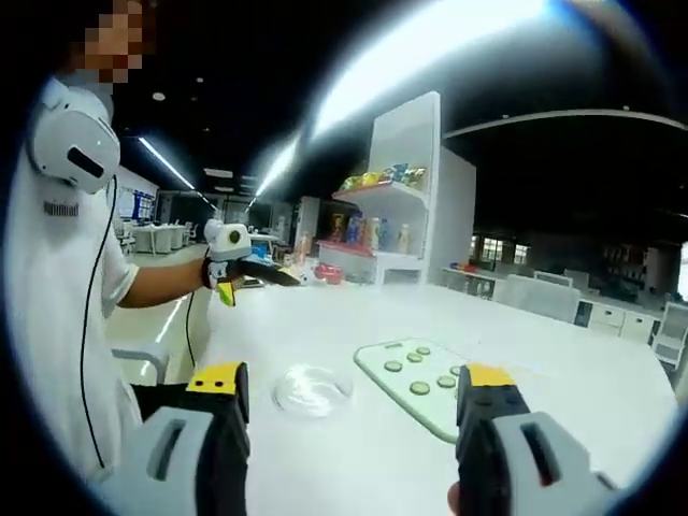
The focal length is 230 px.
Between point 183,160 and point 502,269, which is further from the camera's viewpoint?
point 183,160

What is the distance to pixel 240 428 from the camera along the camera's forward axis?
2.39 inches

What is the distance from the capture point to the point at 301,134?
3.64 m

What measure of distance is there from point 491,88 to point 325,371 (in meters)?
3.01

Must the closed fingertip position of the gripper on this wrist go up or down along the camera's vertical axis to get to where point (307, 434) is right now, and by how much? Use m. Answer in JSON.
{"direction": "down", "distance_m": 0.142}

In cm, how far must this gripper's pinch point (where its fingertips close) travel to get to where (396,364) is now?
27.3

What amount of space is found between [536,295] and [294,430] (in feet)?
3.76

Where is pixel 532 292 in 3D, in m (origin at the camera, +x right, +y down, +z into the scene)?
(0.868, 0.169, 0.859)

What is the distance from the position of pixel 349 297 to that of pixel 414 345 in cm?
40.5

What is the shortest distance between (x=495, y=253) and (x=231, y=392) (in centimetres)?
436.1

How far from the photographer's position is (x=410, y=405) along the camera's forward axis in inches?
10.12

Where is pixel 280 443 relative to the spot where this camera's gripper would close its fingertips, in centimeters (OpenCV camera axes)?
(-9.1, 14.0, 4.2)

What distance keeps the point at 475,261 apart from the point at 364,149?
2.95 metres

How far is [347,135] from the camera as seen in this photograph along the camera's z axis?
11.970 feet

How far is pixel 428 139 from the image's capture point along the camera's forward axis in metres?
1.25

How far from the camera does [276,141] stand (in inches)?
154.78

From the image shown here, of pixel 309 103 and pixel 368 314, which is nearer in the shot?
pixel 368 314

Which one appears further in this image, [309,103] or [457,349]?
[309,103]

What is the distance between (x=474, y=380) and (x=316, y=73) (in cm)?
306.3

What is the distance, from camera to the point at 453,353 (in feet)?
1.39

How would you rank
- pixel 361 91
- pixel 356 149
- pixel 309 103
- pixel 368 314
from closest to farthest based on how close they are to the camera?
pixel 368 314 < pixel 361 91 < pixel 309 103 < pixel 356 149

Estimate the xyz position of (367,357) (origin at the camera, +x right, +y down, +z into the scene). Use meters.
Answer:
(0.020, 0.183, 0.391)

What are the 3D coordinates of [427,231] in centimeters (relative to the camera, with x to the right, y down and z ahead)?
(41.3, -15.6, 126.5)

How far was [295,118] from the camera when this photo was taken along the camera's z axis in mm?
3109

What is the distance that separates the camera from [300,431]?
19.6 centimetres

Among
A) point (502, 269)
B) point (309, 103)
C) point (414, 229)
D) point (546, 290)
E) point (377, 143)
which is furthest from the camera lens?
point (502, 269)

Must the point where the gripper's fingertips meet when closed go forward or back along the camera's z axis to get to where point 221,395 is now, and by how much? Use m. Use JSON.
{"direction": "back", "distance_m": 0.061}
